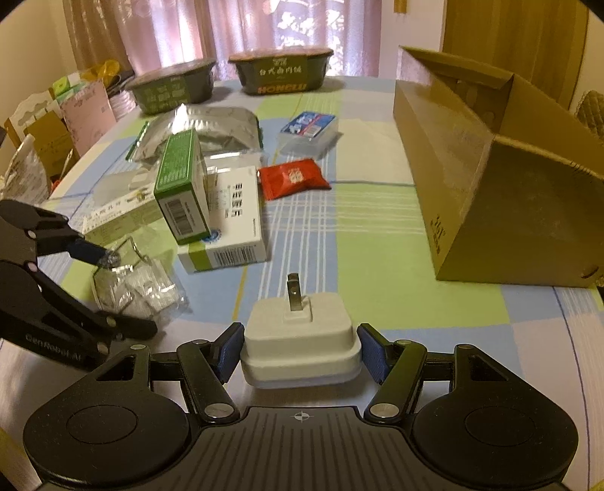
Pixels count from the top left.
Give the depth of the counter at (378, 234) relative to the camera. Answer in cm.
24.7
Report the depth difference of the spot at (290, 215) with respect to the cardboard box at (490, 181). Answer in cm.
13.5
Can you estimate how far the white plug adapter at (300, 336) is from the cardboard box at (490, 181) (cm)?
13.7
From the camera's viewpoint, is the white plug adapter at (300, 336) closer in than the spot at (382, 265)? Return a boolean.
True
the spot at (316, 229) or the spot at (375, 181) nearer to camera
spot at (316, 229)
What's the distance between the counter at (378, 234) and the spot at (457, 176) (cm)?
9.6
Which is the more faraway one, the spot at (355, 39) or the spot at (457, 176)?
spot at (355, 39)
